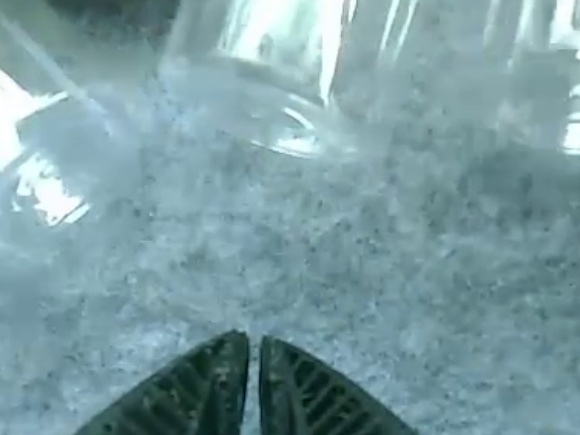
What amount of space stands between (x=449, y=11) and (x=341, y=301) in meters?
0.06

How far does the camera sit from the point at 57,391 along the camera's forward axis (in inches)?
5.40

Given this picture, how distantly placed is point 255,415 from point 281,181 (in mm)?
46

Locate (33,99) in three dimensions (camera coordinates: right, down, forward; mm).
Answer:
(-54, -25, 147)

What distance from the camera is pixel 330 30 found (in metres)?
0.14

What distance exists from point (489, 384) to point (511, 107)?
55mm

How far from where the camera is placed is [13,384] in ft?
0.45

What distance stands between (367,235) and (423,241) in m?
0.01

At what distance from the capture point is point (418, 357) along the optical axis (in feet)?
0.44

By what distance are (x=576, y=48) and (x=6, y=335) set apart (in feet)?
0.42

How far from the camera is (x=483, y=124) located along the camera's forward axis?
14.0cm

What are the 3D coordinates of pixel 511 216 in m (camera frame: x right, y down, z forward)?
(0.044, 0.000, 0.137)

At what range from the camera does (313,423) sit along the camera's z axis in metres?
0.10

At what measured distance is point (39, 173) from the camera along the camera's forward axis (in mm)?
144

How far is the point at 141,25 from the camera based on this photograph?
0.15m

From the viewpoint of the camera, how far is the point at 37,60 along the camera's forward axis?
14.8 cm

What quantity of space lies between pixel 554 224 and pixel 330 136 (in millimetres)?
48

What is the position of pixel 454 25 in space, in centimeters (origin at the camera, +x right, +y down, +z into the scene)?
(3.4, -4.0, 14.4)
